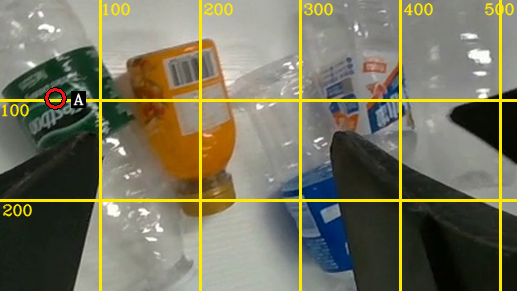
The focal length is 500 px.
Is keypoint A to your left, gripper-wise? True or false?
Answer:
true
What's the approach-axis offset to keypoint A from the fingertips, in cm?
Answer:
Estimated 9.1cm.
